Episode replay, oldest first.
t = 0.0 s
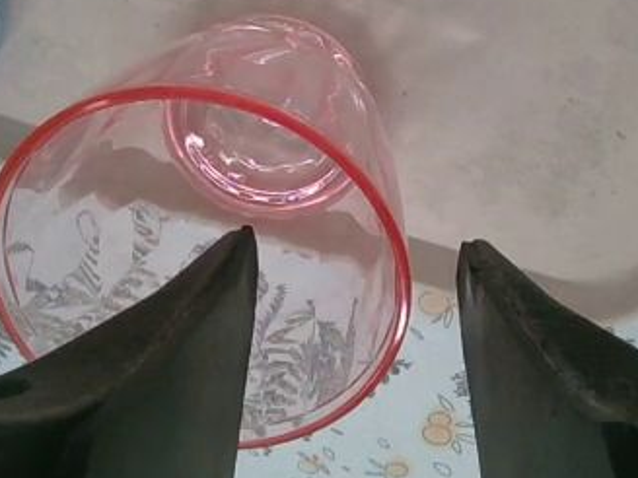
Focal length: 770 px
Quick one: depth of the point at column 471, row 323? Depth: 13.1 centimetres.
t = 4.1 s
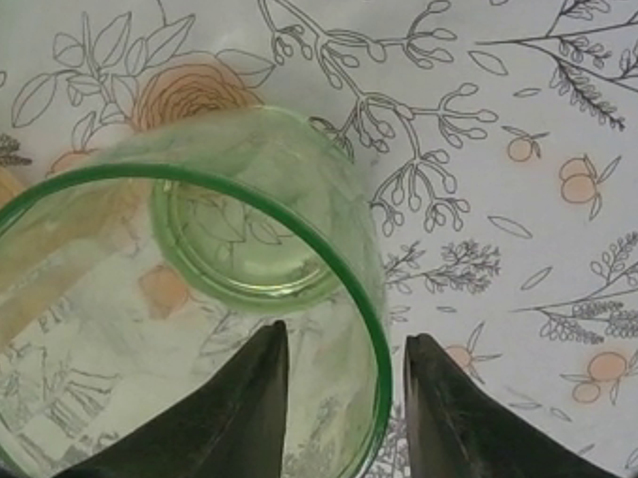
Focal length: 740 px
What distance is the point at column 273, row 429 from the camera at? 11.8 centimetres, roughly.
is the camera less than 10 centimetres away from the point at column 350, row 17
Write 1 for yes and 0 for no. 0
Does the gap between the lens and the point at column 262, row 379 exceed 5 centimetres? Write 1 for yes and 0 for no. 1
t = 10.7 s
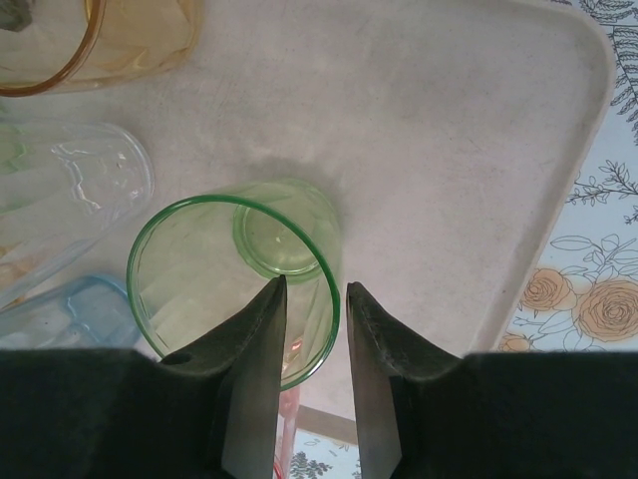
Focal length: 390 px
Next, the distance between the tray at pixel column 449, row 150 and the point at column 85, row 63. It comes to 16.2 centimetres.
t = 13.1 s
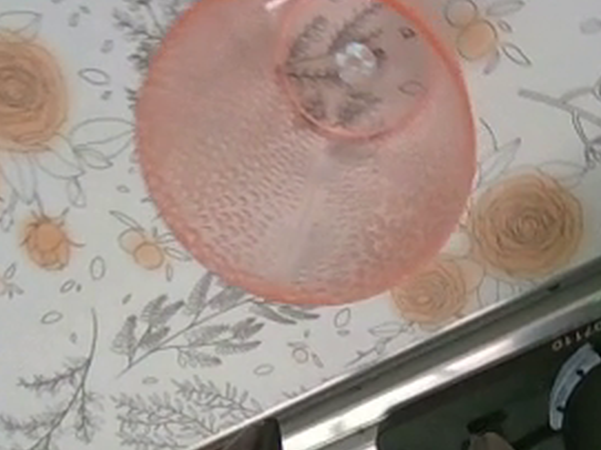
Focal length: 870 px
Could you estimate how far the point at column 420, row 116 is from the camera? 19.0 centimetres.
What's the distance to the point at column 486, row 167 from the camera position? 29.3 centimetres, roughly.
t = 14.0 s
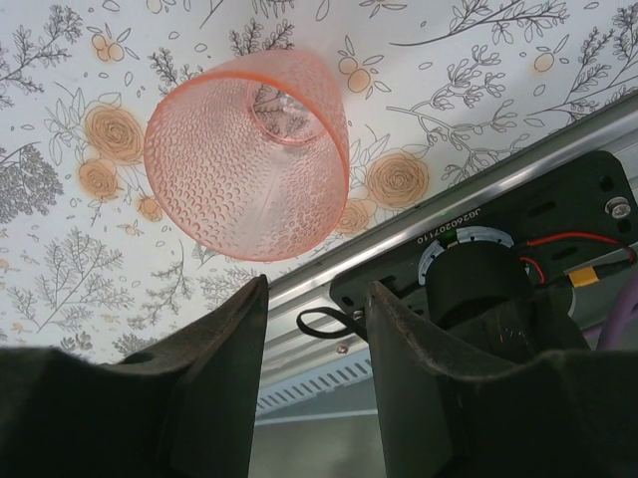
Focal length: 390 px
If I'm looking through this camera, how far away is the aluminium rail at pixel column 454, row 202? Its depth is about 24.9 centimetres.
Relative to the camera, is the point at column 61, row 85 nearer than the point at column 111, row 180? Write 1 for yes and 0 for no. 1
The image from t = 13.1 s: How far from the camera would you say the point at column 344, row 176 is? Somewhere near 19.8 centimetres.
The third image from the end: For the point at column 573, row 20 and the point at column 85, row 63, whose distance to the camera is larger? The point at column 573, row 20 lies farther out.
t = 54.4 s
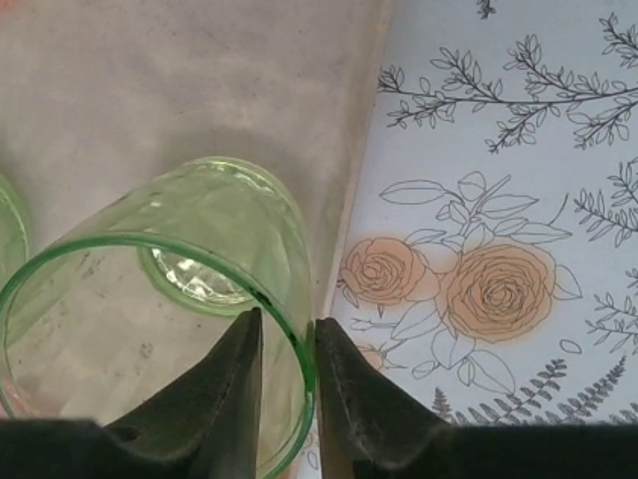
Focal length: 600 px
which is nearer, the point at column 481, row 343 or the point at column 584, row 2 Should be the point at column 584, row 2.
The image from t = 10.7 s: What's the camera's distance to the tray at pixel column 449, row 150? Depth: 20.1 centimetres.
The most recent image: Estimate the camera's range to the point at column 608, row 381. Close to 22.3 centimetres.
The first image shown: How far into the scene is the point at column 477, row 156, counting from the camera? Close to 22.8 centimetres.
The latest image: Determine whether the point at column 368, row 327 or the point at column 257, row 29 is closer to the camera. the point at column 257, row 29
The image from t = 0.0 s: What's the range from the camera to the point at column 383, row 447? 29.9 centimetres from the camera.
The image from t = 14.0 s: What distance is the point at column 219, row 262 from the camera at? Estimated at 30.3 centimetres.
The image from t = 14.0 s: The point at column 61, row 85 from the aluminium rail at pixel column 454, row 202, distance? Just about 25.0 centimetres.
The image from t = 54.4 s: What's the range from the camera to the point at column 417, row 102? It's roughly 18.3 centimetres from the lens.
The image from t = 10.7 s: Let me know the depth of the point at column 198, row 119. Roughly 21.7 centimetres.
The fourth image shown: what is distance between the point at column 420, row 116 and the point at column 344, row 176 Roughly 2.2 centimetres.
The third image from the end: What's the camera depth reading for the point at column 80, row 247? Looks like 33.1 centimetres.
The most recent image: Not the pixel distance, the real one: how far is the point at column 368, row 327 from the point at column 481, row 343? I get 4.1 centimetres.
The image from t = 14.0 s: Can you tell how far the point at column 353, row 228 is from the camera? Roughly 27.0 centimetres from the viewpoint.
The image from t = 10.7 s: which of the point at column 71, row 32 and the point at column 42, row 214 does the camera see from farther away The point at column 42, row 214 lies farther out.
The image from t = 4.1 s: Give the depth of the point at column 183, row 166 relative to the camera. Somewhere near 12.1 centimetres.
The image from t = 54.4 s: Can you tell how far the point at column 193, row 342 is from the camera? The camera is 20.9 centimetres from the point at column 193, row 342.
